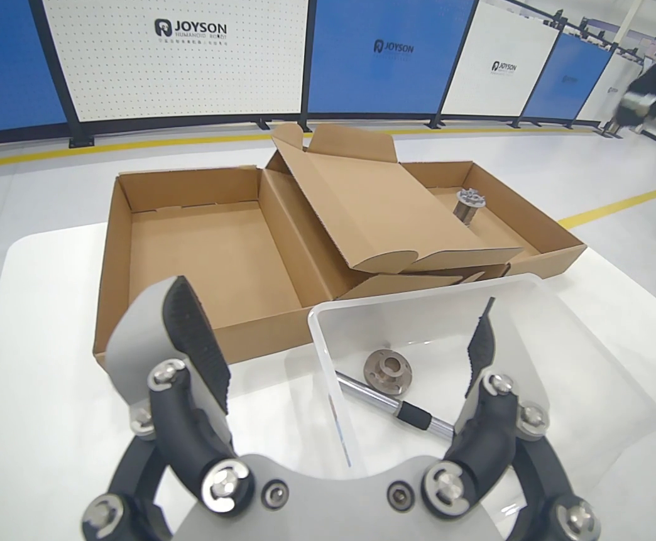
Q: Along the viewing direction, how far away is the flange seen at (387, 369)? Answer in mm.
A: The camera is 339 mm from the flange seen at (387, 369).
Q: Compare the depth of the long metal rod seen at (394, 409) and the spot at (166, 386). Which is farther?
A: I think the long metal rod seen at (394, 409).
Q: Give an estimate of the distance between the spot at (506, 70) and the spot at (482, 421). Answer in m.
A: It's about 3.504 m.
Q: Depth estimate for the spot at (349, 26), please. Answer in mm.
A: 1859 mm, roughly.
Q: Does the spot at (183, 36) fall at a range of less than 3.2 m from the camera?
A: yep
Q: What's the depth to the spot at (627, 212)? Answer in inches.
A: Estimated at 93.2 in.
